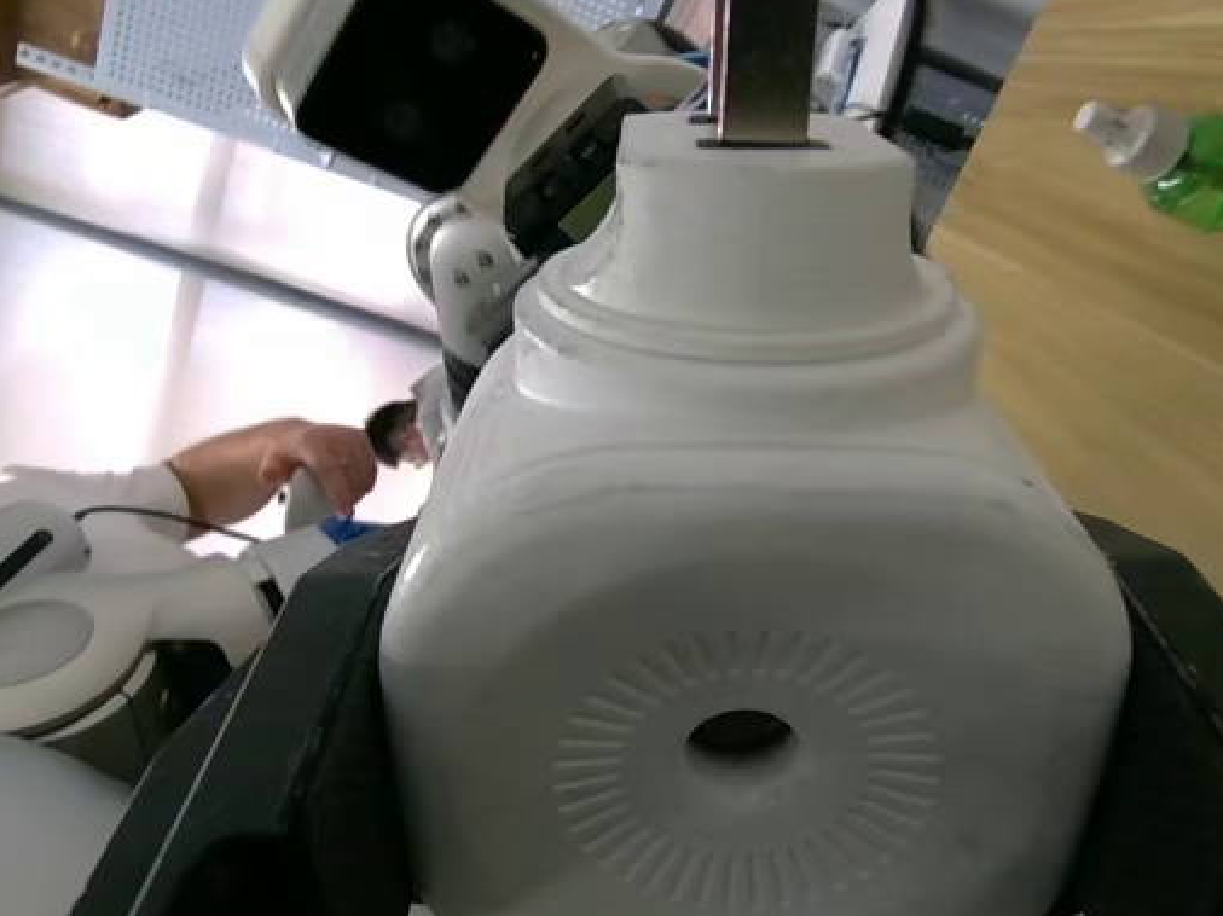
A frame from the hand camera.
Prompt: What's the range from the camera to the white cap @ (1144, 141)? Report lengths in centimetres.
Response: The white cap @ (1144, 141) sits about 39.8 centimetres away.

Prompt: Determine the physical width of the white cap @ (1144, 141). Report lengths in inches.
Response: Maybe 1.1 inches.

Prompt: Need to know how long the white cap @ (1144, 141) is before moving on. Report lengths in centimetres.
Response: 4.5 centimetres end to end.

